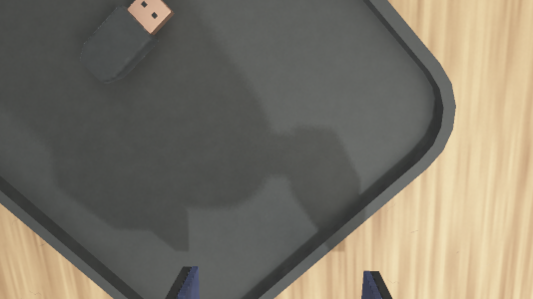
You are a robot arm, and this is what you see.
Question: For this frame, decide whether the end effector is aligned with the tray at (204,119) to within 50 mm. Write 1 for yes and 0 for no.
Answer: 0

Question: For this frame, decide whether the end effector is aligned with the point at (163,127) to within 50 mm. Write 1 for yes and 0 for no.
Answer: 0

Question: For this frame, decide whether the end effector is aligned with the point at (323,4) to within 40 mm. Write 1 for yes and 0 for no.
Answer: 0

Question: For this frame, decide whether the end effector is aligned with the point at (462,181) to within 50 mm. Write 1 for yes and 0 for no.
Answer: 0

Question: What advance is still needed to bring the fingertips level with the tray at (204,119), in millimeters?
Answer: 29

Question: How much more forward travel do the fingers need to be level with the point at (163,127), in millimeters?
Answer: 29

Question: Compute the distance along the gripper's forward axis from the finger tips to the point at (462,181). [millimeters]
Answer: 31

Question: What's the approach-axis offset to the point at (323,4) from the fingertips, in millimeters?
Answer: 28

